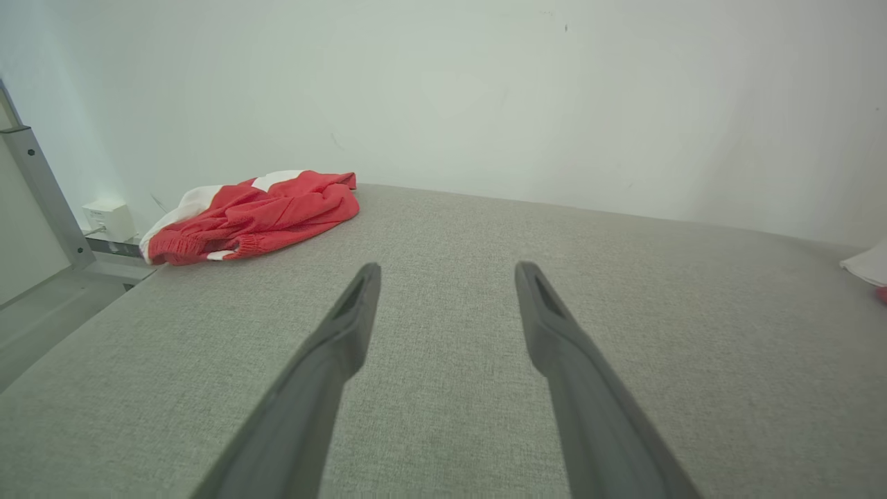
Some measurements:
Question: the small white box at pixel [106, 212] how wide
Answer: Approximately 9.1 cm.

